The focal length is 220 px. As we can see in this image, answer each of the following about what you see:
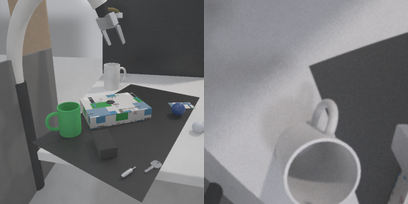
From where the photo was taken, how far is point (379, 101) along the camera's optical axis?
334mm

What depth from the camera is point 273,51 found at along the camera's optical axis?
0.30m

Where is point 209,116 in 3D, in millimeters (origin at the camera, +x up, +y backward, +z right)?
(-19, -287, -131)

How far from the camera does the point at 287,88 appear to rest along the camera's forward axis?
1.007ft

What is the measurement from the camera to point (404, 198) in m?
0.31

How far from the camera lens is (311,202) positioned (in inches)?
8.48

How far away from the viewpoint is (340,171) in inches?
9.88

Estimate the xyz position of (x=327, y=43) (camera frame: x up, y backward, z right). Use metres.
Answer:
(0.084, -0.316, 0.031)

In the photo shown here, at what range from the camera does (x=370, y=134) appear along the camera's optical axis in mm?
333

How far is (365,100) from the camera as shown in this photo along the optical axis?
32.9 centimetres

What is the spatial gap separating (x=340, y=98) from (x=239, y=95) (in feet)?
0.47

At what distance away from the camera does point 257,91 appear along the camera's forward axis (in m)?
0.30

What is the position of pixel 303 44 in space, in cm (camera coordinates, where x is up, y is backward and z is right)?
(8.1, -31.0, -0.3)
